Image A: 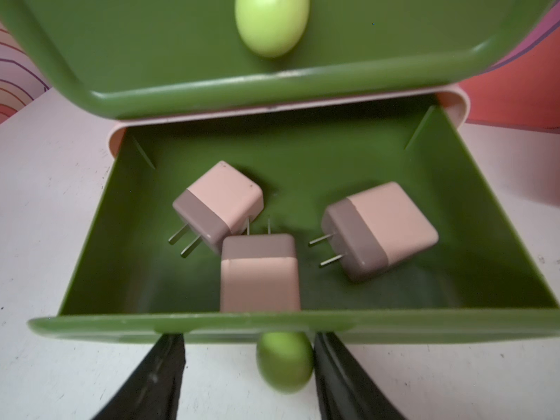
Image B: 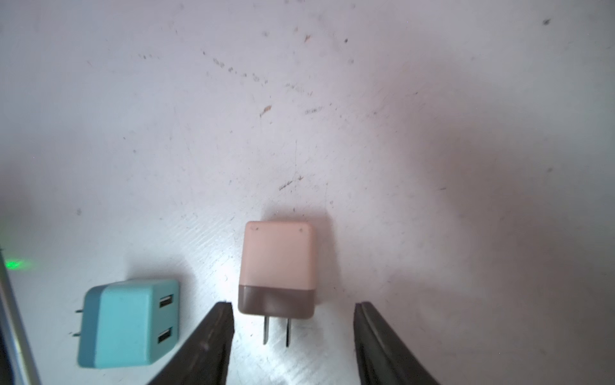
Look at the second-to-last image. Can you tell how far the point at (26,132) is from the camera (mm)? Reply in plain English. The camera is 359 millimetres from the point at (26,132).
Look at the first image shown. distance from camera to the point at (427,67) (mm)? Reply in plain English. About 103 millimetres.
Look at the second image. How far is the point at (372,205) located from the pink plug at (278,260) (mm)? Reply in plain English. It's about 66 millimetres.
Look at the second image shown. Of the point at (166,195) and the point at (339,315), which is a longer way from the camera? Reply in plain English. The point at (166,195) is more distant.
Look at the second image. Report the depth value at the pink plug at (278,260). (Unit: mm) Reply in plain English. Depth: 113 millimetres.
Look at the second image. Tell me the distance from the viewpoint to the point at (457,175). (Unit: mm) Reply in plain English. About 131 millimetres.
